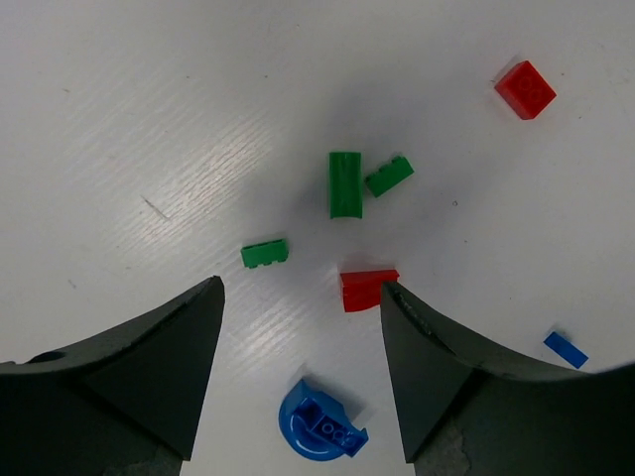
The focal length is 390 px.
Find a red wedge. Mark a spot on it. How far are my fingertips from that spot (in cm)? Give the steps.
Where the fingertips would meet: at (300, 286), depth ≈ 14.9 cm
Red wedge: at (369, 290), depth ≈ 20.8 cm
Ahead = object depth − fingertip depth = 20.8 − 14.9 = 5.9 cm
Right of the fingertips ≈ 3.4 cm
Down from the fingertips ≈ 0.9 cm
Straight-line distance = √(ahead² + right² + down²) = √(5.9² + 3.4² + 0.9²) = 6.9 cm
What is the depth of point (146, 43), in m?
0.19
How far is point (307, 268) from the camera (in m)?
0.22
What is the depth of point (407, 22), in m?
0.19
